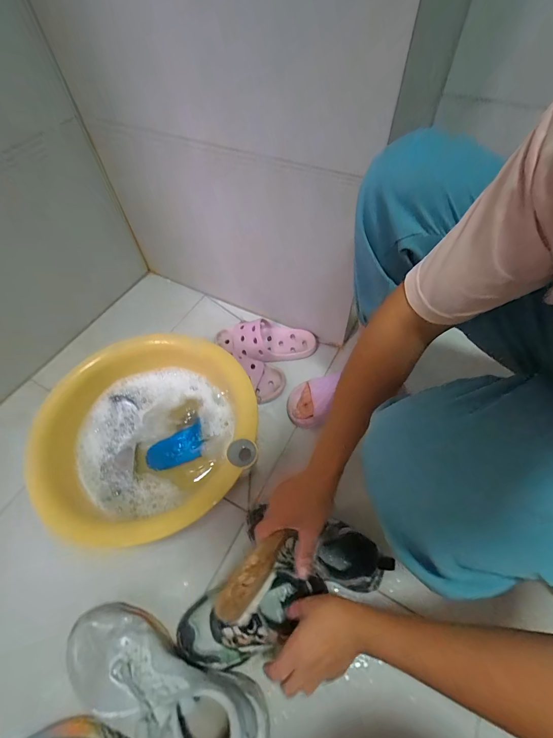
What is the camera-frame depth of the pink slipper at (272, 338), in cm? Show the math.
Opposite edges: (218, 333), (316, 349)
Physical span across the line of sight ~ 24.5 cm
Apparent span = sqrt((316 - 218)**2 + (349 - 333)**2) = 99 px
Focal length ~ 320 px
Depth = focal length * physical span / apparent span = 320 * 24.5 / 99 = 79.2 cm
